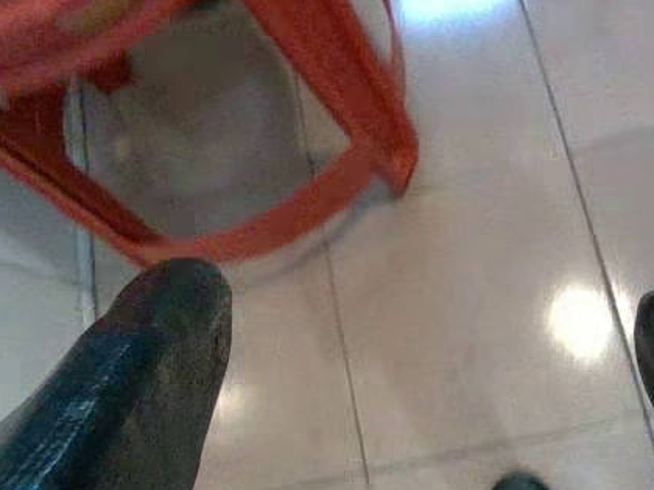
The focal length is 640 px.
closer to camera: the spot at 355,39 or the spot at 640,190?
[1] the spot at 355,39
[2] the spot at 640,190
[1] the spot at 355,39
camera to the spot at 517,266 distance pls
[1] 33.3 cm
[2] 66.8 cm
[2] 66.8 cm
Depth to the spot at 318,199, please.
[1] 61.2 cm
[2] 245.8 cm
[3] 122.7 cm
[1] 61.2 cm
Depth of the spot at 567,217 from the viewer?
[1] 17.5 cm
[2] 34.2 cm
[3] 66.6 cm
[4] 129.9 cm
[3] 66.6 cm
quick check: the spot at 427,310 or the spot at 312,17 closer to cam?
[1] the spot at 312,17
[2] the spot at 427,310
[1] the spot at 312,17
How far would I have to move to get from the spot at 312,17 to the spot at 517,266 in a straight line?
[1] 34.6 cm
[2] 51.2 cm
[1] 34.6 cm
Between the spot at 640,190 and the spot at 567,217, how far is it?
[1] 13.6 cm
[2] 5.0 cm
[3] 8.2 cm
[3] 8.2 cm
